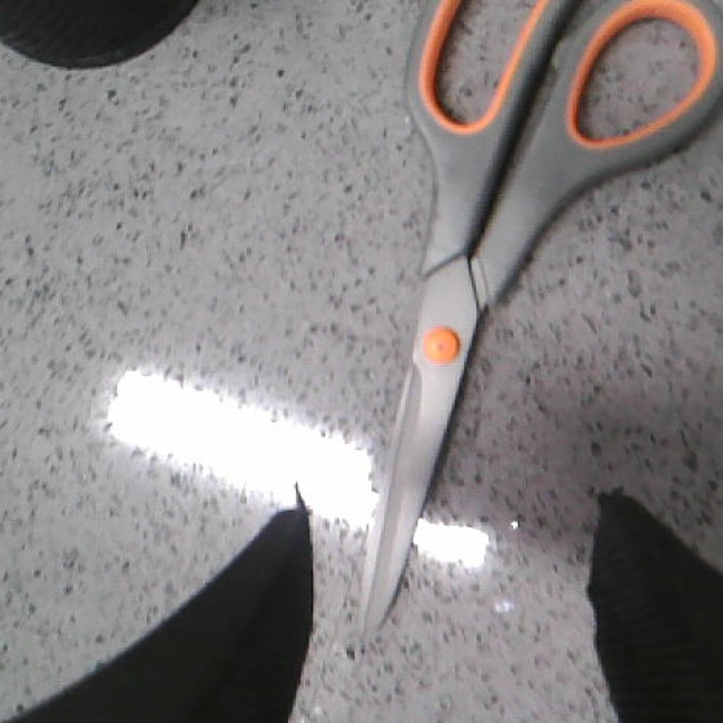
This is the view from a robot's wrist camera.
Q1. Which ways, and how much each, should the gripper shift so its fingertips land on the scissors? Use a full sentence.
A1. The gripper-frame move from the fingertips to the scissors is 1.5 centimetres right, 4.7 centimetres up and 10.5 centimetres forward.

